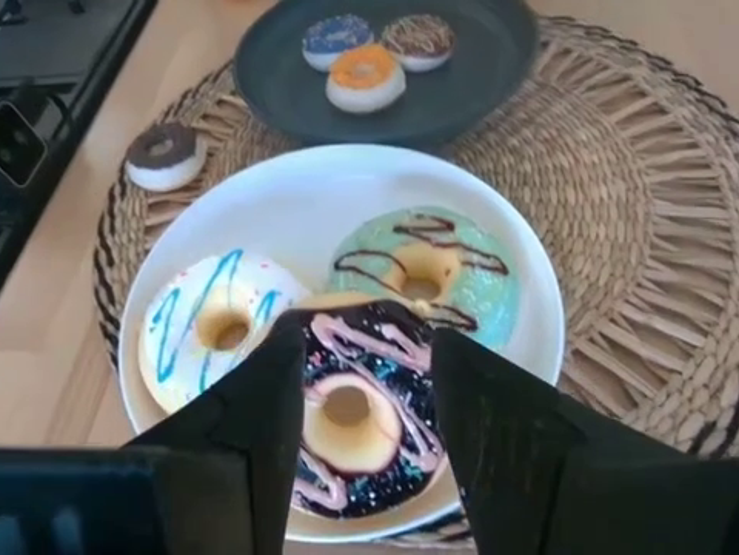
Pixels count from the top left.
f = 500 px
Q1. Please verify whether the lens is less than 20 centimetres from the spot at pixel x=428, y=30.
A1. no

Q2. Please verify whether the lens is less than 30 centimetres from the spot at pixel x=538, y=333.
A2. yes

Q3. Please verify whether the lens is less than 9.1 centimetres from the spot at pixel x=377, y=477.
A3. no

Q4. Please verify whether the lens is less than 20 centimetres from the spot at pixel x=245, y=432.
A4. yes

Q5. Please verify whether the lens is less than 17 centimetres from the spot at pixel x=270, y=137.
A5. no

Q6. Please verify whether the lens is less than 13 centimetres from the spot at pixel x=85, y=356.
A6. no

